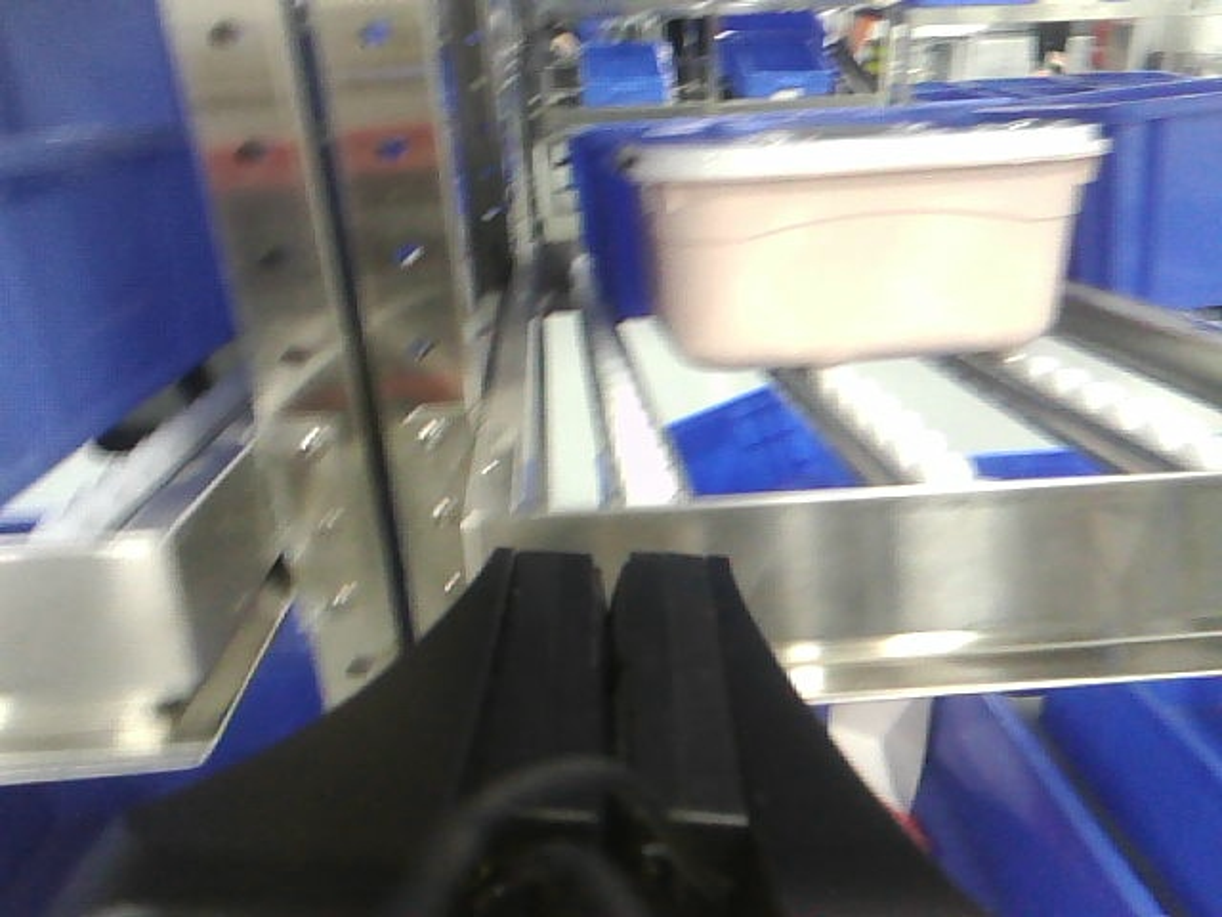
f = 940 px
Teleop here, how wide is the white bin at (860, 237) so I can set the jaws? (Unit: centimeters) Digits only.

15.8

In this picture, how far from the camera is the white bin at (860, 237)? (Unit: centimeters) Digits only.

64.7

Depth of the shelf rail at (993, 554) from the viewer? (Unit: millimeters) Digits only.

388

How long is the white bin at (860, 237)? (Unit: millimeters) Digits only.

298

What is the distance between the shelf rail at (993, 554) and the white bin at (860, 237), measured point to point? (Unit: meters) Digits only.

0.316

